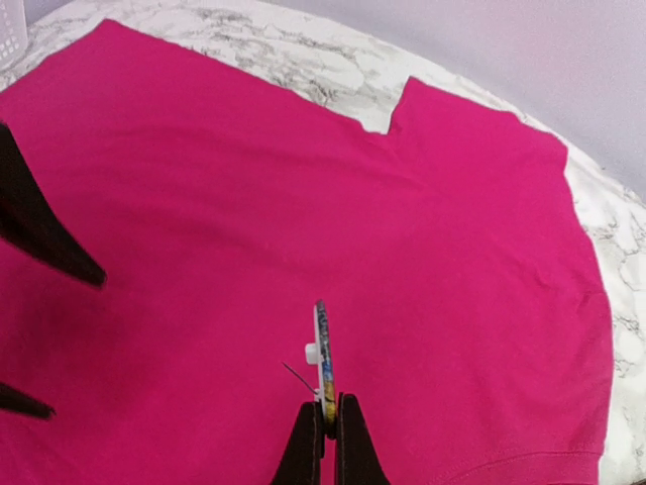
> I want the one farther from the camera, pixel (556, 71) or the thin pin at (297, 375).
pixel (556, 71)
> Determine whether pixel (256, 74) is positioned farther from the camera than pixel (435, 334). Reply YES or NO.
YES
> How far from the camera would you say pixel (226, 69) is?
0.297 m
